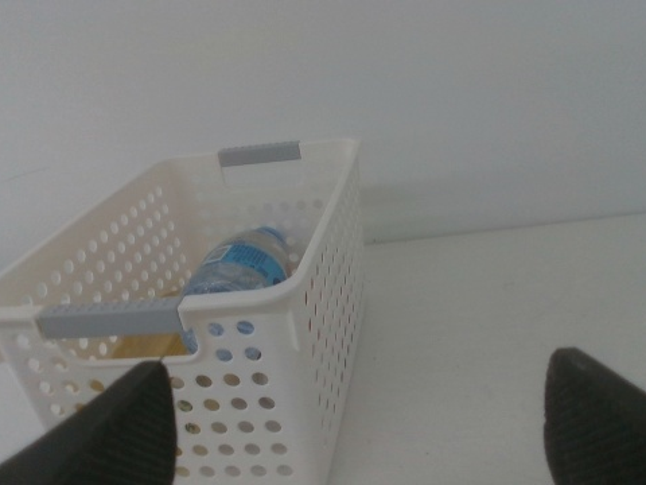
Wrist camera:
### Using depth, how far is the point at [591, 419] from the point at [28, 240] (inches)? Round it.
About 28 in apart.

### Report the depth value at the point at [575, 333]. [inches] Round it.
18 in from the camera.

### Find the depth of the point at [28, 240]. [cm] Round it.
It's roughly 69 cm from the lens.

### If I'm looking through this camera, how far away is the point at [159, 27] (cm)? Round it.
Around 58 cm.

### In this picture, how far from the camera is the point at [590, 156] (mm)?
Somewhere near 609 mm.

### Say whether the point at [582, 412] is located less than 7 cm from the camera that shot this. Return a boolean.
False

